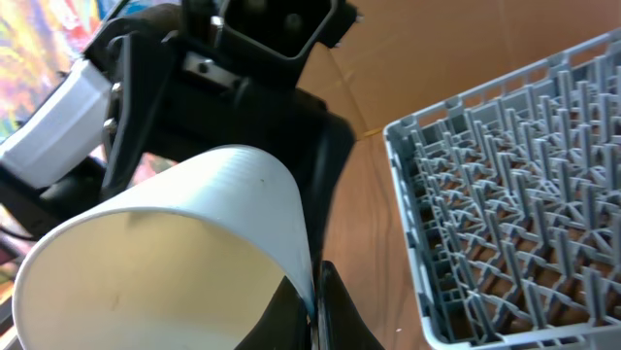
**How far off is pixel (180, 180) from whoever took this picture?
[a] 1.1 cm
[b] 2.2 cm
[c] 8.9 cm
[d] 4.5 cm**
[c] 8.9 cm

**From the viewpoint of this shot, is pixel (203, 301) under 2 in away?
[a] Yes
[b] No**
[b] No

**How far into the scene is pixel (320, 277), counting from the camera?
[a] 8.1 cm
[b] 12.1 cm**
[a] 8.1 cm

